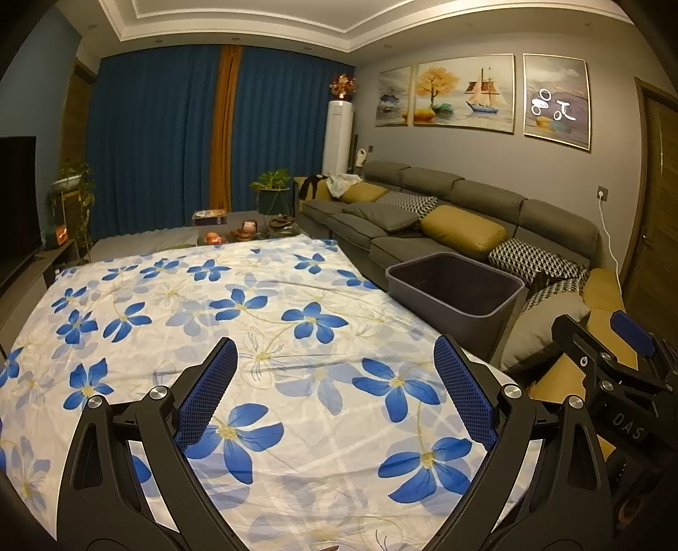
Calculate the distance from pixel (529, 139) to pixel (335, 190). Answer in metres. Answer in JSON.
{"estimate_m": 2.07}
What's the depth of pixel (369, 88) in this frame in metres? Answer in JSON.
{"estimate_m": 2.90}
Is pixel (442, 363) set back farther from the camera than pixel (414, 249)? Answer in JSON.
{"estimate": false}
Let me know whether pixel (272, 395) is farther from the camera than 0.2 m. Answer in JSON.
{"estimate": true}
